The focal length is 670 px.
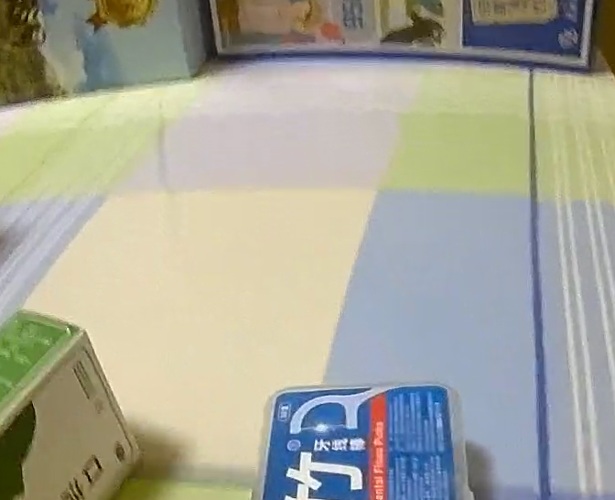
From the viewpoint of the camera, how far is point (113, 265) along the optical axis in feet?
1.019

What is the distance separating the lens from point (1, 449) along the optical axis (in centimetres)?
16.0

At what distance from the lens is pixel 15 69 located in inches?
19.66

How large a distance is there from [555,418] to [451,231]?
0.370 feet

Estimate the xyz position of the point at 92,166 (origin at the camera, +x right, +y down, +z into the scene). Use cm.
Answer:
(-12.8, -5.5, 40.1)

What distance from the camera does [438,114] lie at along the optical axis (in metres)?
0.407

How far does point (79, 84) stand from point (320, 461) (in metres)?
0.444

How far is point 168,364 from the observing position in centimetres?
25.1

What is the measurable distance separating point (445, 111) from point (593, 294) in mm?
183

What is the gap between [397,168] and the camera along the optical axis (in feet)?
1.161

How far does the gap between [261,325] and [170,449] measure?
64mm

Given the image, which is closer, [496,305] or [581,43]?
[496,305]

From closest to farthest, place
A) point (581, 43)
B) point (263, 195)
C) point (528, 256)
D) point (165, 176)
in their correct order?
point (528, 256) → point (263, 195) → point (165, 176) → point (581, 43)

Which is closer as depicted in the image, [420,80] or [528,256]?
[528,256]

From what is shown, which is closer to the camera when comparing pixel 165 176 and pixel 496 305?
pixel 496 305

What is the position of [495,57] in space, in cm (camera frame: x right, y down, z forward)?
(12.9, -14.2, 46.6)

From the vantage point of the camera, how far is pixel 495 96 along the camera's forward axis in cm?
42.3

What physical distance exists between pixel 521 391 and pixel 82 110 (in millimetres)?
385

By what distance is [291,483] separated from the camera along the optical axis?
0.136 meters

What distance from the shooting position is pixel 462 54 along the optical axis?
47.2 cm

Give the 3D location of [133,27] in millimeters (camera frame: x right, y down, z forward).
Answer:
(-126, -167, 474)

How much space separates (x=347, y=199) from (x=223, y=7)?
0.797ft

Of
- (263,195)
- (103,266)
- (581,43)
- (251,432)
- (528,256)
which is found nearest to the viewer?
(251,432)
